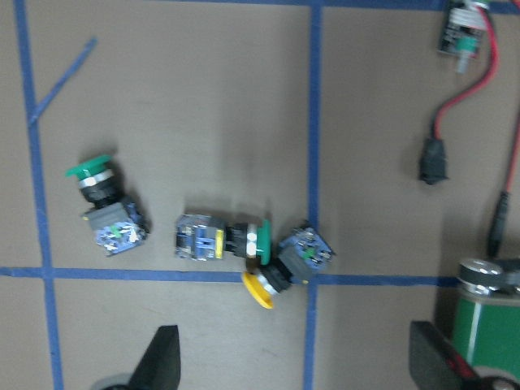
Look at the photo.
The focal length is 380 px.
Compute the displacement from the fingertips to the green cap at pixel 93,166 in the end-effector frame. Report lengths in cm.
left 14.7 / up 6.5 / forward 14.3

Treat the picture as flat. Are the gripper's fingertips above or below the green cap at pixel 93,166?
below

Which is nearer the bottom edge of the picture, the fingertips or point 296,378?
point 296,378

